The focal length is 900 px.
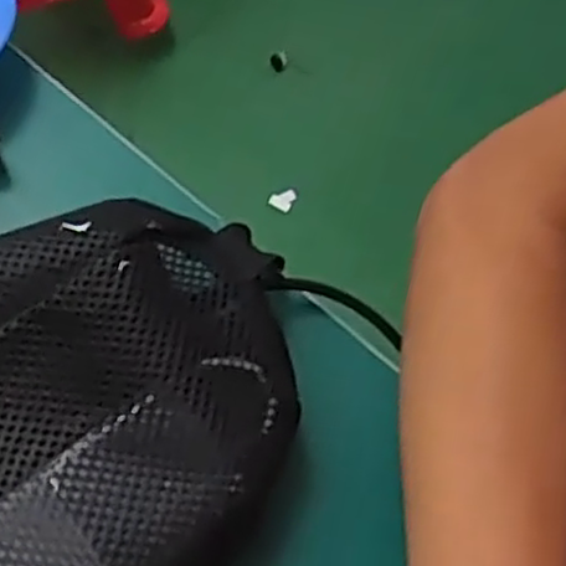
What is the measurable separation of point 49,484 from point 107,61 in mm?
1131

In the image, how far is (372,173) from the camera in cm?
153.3

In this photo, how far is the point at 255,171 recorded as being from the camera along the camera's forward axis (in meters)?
1.490

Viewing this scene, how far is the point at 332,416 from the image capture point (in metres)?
0.382

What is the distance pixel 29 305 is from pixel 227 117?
1.155m

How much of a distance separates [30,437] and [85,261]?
0.219 feet

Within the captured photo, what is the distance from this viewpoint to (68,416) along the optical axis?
0.320m

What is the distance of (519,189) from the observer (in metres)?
0.368

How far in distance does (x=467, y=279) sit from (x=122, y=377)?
142 mm

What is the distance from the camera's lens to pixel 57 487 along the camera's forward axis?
314mm

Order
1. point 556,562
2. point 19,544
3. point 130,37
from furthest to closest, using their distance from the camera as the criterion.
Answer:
point 130,37, point 556,562, point 19,544

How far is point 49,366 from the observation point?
0.321 meters

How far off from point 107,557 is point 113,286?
95 millimetres

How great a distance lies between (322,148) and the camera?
1498 mm

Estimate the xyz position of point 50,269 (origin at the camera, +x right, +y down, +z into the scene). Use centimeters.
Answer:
(-8.7, -0.5, 32.7)

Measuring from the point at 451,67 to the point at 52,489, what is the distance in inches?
52.18

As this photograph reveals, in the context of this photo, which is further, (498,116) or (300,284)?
(498,116)

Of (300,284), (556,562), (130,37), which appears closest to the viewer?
(556,562)

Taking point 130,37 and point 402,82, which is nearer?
point 130,37

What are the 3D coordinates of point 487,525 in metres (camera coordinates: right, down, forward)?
(0.073, 0.088, 0.347)

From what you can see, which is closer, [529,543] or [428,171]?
[529,543]

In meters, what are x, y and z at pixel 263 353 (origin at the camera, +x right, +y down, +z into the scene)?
(-0.008, 0.027, 0.346)

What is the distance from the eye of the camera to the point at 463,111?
1.544 m
